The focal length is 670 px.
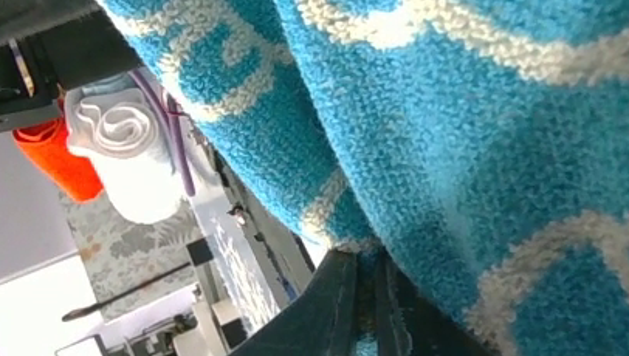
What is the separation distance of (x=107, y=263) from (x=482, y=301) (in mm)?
2236

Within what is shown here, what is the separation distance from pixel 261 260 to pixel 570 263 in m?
0.309

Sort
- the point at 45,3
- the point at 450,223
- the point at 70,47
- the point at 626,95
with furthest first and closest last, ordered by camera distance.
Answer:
the point at 70,47 > the point at 45,3 > the point at 450,223 > the point at 626,95

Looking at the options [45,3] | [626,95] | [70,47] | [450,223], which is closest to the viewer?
[626,95]

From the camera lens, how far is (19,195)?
7.167ft

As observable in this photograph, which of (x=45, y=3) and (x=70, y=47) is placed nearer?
(x=45, y=3)

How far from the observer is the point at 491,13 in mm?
72

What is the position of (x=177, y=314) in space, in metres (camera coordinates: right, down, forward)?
(-0.474, 0.482, 2.418)

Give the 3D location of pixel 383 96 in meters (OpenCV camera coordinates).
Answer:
(0.010, -0.011, 0.092)

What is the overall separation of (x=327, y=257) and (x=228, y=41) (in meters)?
0.044

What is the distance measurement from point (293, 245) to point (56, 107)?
163 millimetres

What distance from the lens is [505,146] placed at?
0.079 meters

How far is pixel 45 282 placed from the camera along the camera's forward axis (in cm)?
247.1

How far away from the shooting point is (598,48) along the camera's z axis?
0.063 metres

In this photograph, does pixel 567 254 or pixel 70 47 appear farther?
pixel 70 47

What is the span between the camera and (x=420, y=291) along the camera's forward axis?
0.104 meters

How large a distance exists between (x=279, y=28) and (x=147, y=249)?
2.189 m

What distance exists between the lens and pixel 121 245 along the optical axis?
221.9cm

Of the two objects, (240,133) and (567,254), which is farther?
(240,133)

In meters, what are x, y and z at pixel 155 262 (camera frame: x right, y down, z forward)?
(-0.506, 0.272, 2.227)

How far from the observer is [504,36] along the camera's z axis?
0.238ft

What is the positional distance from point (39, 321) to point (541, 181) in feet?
8.698

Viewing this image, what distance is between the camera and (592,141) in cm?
6.9
